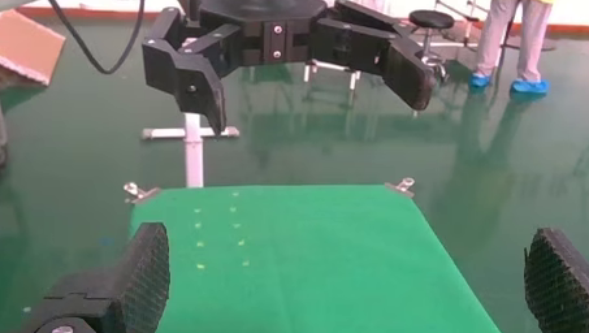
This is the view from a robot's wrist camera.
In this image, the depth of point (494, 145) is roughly 3.121 m.
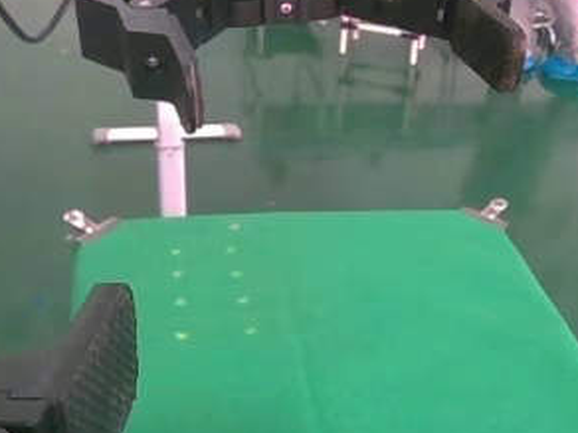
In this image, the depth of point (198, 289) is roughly 1.149 m.
